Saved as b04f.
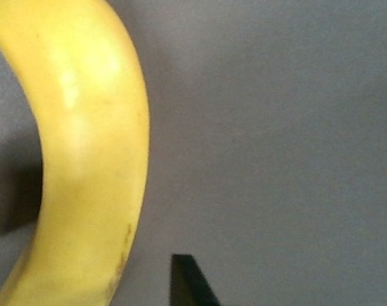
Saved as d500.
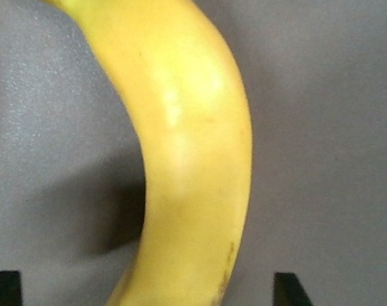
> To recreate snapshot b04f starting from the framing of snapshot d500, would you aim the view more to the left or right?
Right
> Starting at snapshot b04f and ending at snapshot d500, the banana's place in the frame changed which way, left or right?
Right
